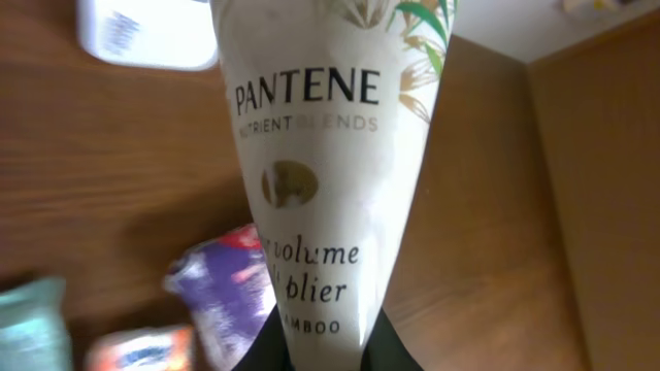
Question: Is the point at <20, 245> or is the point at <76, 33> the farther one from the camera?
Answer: The point at <76, 33>.

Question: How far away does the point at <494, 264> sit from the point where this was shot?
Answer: 0.545 m.

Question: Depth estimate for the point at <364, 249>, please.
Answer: 0.060 m.

